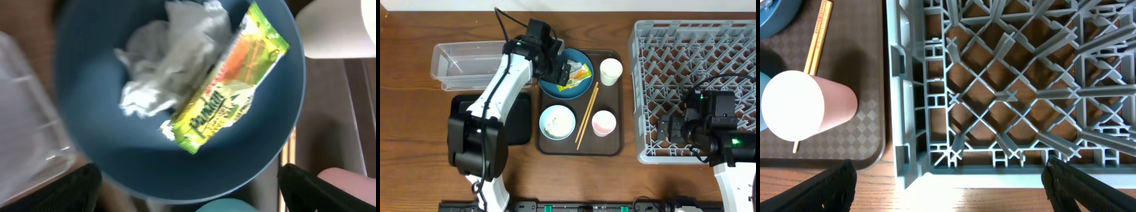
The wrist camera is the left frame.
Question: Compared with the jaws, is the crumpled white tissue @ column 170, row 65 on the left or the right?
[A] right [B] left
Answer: [B] left

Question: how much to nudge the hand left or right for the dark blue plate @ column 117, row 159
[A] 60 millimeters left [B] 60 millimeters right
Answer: [A] 60 millimeters left

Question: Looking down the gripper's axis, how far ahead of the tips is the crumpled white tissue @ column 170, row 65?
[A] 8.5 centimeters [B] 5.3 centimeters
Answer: [A] 8.5 centimeters

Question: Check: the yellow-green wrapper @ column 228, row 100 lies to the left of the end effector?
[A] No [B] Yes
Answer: [A] No

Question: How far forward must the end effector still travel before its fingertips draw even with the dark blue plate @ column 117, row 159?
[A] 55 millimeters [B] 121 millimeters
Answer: [A] 55 millimeters

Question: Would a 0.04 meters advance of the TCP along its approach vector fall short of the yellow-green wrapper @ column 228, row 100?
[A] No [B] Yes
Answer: [B] Yes

